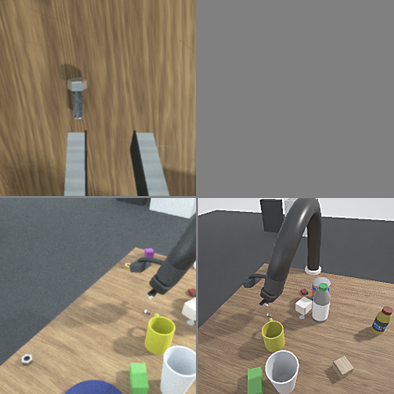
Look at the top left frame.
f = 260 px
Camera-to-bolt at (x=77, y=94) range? 145 mm.
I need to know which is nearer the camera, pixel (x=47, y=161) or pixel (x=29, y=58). Pixel (x=29, y=58).
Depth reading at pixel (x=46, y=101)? 154 mm.
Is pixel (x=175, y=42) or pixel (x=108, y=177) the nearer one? Pixel (x=175, y=42).
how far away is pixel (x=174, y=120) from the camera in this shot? 161 mm.
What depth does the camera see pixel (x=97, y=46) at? 144 mm.
